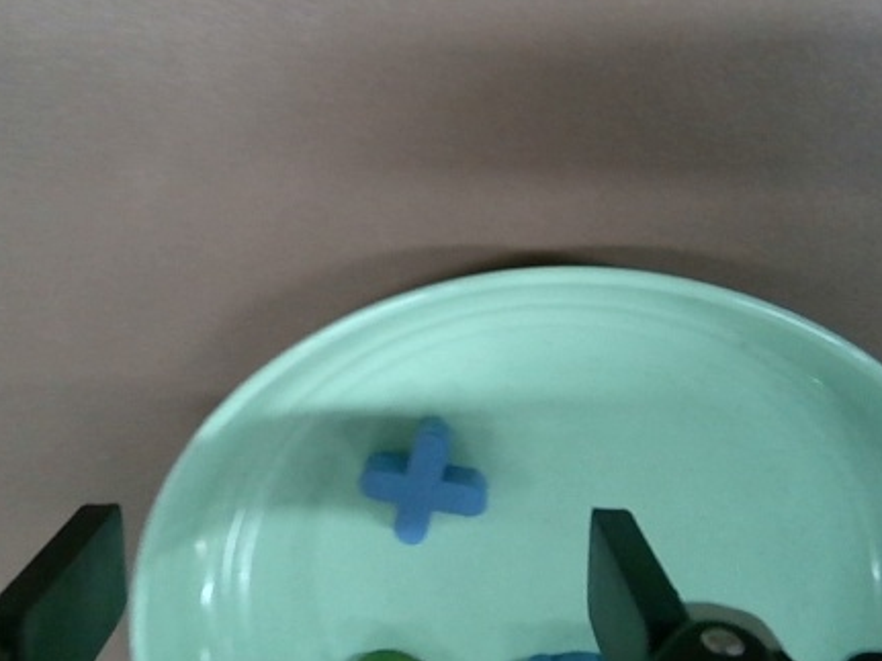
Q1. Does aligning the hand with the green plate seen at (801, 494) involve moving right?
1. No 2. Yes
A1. 2

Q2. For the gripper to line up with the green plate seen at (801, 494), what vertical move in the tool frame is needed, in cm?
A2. Up by 0.3cm.

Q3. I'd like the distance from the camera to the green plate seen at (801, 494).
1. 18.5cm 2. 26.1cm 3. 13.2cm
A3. 1

